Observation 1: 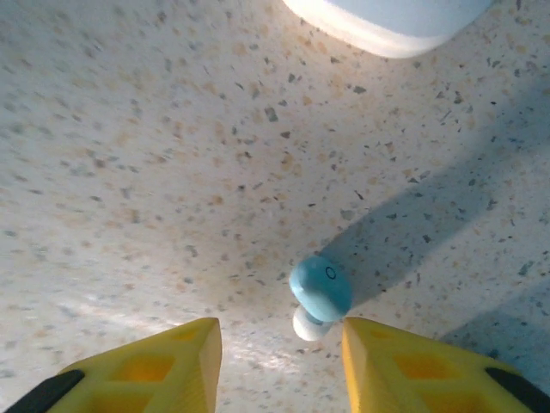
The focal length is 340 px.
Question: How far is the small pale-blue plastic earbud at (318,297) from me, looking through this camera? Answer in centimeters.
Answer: about 10.3 cm

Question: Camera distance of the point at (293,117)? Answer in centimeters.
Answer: about 10.6 cm

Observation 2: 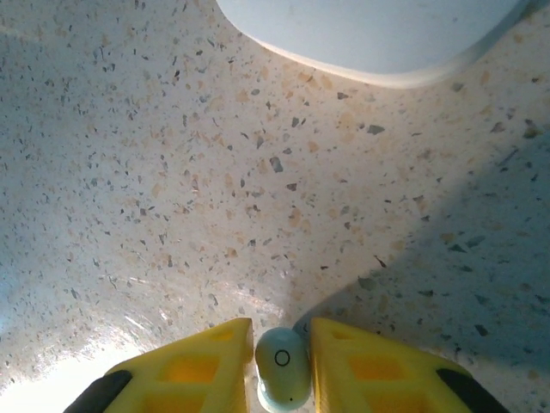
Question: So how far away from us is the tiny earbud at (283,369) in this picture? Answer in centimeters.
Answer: about 8.9 cm

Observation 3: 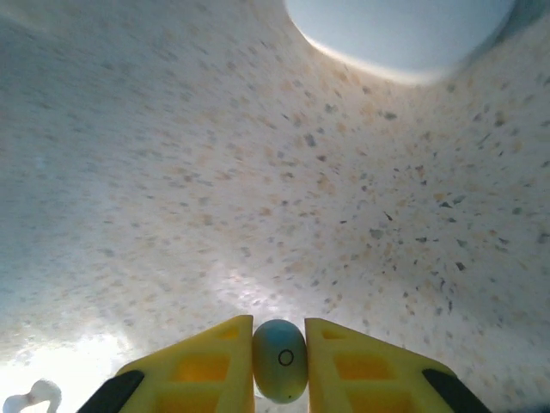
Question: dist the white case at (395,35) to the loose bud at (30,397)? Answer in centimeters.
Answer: about 29.8 cm

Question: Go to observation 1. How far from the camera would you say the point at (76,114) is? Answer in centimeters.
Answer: about 10.8 cm

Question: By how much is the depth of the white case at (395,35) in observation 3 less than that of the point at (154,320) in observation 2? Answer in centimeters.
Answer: 4.9 cm

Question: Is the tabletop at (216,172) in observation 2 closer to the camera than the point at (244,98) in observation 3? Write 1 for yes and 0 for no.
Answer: 1

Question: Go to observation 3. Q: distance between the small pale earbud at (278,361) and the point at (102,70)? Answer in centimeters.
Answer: about 15.8 cm

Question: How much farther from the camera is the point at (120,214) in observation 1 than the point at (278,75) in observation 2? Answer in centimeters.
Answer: 2.3 cm

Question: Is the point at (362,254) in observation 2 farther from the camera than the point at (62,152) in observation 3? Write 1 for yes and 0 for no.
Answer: 0

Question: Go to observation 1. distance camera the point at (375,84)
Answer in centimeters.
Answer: about 10.4 cm

